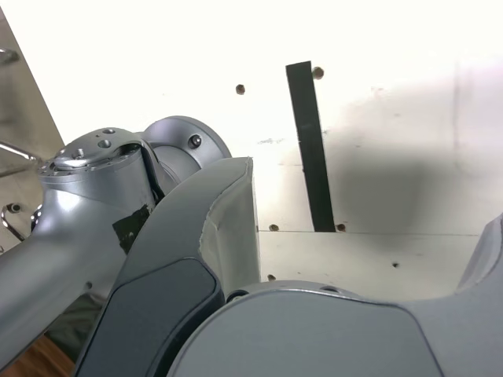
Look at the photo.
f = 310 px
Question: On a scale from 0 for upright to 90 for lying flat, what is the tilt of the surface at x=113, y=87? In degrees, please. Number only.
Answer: 90

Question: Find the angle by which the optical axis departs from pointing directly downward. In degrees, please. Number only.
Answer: 34

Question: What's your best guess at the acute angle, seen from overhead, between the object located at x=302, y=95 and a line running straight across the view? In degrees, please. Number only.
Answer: 76

